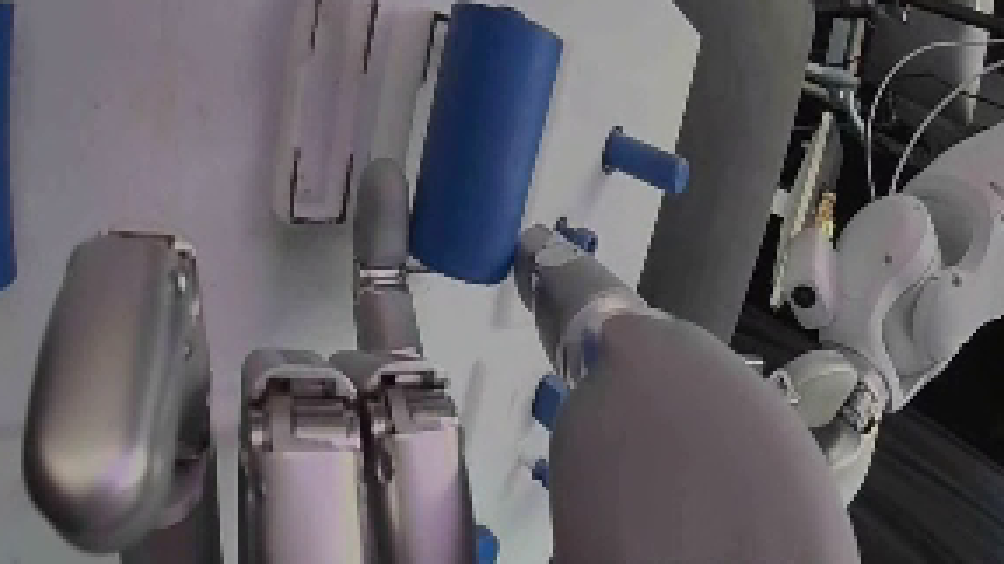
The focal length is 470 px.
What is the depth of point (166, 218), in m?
0.111
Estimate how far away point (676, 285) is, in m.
0.402
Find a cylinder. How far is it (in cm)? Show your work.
Pixel: (484, 141)
Opposite edges: (427, 131), (536, 156)
Span in the image = √((536 − 427)² + (156 − 131)²) = 112 px
Physical span ≈ 2.9 cm
Depth = focal length × physical span ÷ span in the image = 470 × 2.9 ÷ 112 = 12.2 cm
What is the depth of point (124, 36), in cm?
8.9
